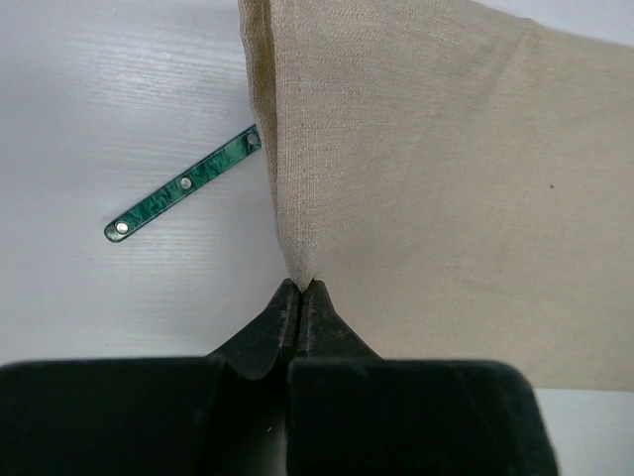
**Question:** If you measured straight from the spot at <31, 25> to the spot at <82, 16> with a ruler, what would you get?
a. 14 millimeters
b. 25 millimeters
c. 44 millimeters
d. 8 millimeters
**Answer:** b. 25 millimeters

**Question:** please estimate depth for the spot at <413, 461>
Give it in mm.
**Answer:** 28 millimeters

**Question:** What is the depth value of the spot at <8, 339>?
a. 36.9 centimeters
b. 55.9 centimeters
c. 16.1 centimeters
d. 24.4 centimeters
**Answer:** d. 24.4 centimeters

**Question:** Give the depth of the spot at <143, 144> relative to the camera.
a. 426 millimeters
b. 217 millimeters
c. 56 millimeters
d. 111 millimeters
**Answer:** b. 217 millimeters

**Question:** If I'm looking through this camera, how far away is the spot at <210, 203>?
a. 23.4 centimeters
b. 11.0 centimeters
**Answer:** a. 23.4 centimeters

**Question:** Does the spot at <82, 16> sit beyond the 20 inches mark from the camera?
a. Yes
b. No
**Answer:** b. No

